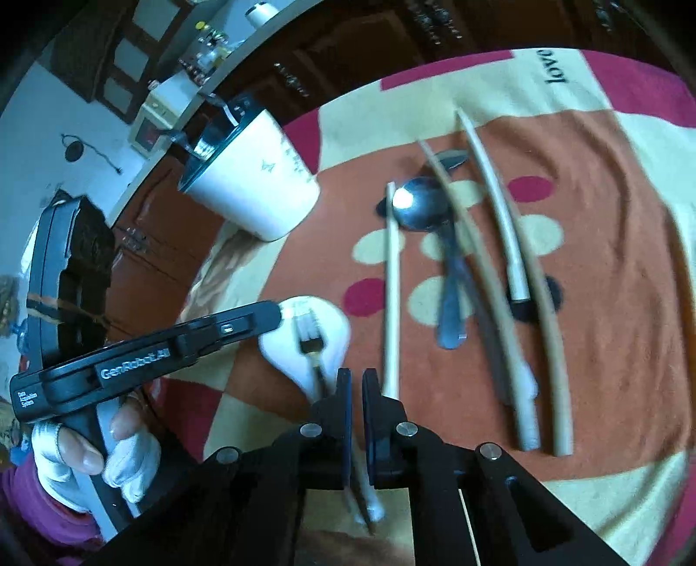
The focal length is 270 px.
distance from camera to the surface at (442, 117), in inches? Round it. The z-distance from the camera to the surface at (442, 117) is 8 in.
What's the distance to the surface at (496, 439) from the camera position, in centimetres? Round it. Looking through the camera, the surface at (496, 439) is about 10 cm away.
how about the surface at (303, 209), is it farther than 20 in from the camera no
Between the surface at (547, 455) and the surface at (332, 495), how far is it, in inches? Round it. The vector from the surface at (332, 495) to the surface at (547, 455) has a length of 4 in.
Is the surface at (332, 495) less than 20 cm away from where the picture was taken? yes
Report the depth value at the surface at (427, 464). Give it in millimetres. The camera sees the surface at (427, 464) at a depth of 62 mm.
